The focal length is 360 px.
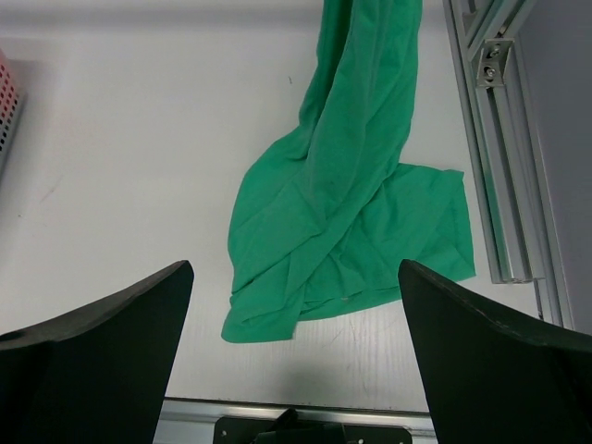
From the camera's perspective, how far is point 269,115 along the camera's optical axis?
49.4 centimetres

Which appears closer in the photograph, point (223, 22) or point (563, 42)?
point (563, 42)

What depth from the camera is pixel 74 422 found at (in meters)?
0.07

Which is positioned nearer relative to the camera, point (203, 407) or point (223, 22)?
point (203, 407)

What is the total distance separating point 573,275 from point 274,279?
33.5 centimetres

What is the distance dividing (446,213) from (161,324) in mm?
391

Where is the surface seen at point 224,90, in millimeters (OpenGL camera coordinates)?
(-103, 194, -511)

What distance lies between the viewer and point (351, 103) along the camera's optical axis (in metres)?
0.27

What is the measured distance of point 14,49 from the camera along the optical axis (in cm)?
55.3

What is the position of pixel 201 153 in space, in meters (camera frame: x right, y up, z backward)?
(-0.128, 0.098, -0.480)

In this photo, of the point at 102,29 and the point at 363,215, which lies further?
the point at 102,29

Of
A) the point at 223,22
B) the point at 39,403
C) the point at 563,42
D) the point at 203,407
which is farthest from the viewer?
the point at 223,22

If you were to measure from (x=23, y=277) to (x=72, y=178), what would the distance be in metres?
0.14

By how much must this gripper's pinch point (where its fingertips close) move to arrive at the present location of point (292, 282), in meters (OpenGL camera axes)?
(-0.003, -0.043, -0.246)

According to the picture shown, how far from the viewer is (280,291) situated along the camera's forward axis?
0.40 m

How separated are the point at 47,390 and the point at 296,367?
0.35 metres

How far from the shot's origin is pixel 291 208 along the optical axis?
0.40m

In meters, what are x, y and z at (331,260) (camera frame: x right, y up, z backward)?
(0.039, -0.038, -0.406)

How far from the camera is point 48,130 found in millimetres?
503

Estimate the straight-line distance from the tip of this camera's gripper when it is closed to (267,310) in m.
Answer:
0.25

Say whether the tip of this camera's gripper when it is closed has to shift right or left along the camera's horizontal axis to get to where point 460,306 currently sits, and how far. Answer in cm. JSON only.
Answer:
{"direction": "right", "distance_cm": 4.5}

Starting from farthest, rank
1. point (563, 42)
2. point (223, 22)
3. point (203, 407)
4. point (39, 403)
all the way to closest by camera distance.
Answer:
point (223, 22) → point (563, 42) → point (203, 407) → point (39, 403)

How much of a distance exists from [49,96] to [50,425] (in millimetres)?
597

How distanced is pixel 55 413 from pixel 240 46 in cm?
55.8

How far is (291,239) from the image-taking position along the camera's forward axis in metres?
0.40

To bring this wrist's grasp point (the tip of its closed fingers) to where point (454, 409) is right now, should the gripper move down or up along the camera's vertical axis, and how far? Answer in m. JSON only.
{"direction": "down", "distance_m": 0.033}

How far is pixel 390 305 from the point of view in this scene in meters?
0.41
